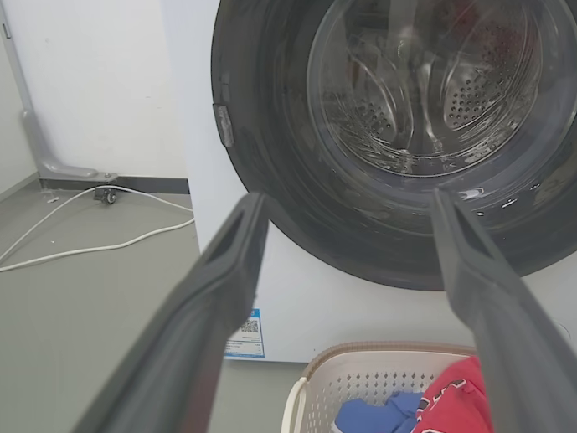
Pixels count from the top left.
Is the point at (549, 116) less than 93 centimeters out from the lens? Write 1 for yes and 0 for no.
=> 1
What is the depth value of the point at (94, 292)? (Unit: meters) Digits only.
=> 0.965
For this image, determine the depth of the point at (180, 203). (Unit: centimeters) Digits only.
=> 124.7
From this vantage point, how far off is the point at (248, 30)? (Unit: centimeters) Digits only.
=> 40.8
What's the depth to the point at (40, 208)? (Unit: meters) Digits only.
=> 1.285
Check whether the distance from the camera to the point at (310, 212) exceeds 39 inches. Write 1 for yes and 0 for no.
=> 0
